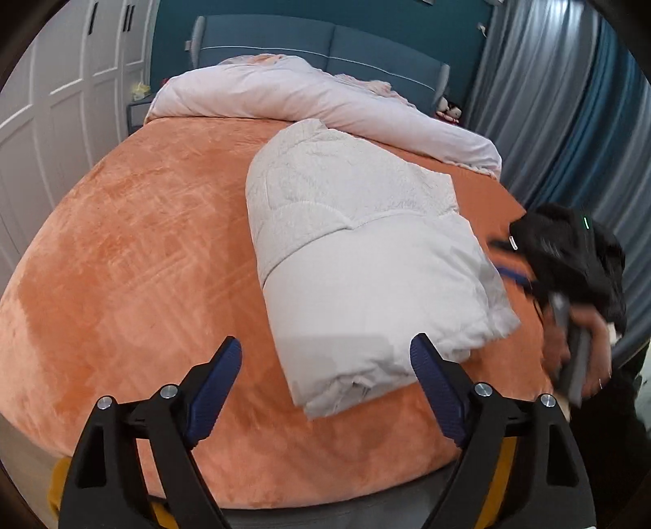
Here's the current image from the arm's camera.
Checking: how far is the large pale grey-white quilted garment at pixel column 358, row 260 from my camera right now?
about 19.6 centimetres
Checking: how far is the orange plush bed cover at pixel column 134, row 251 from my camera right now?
about 29.3 centimetres
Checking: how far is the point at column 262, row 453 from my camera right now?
about 17.9 centimetres
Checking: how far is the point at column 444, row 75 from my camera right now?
about 139.2 centimetres
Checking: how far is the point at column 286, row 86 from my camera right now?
about 74.4 centimetres
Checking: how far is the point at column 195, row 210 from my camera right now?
about 38.5 centimetres
